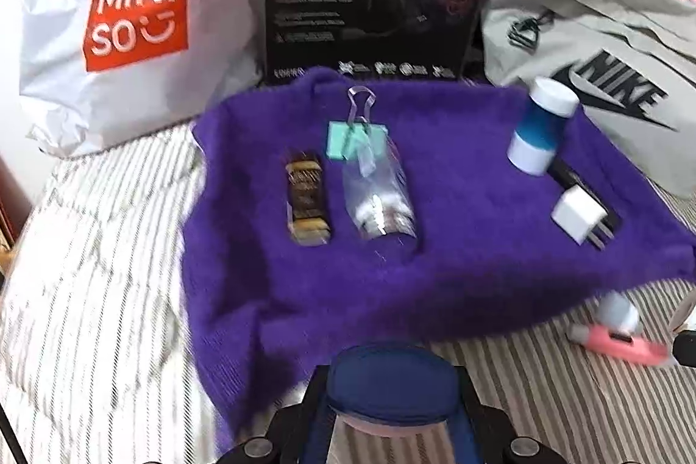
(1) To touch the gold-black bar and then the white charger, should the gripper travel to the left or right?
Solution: right
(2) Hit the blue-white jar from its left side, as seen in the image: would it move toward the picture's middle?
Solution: no
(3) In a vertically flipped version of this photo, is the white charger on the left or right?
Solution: right
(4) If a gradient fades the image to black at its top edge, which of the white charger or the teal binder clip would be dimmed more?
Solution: the teal binder clip
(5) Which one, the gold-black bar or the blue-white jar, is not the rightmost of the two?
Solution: the gold-black bar
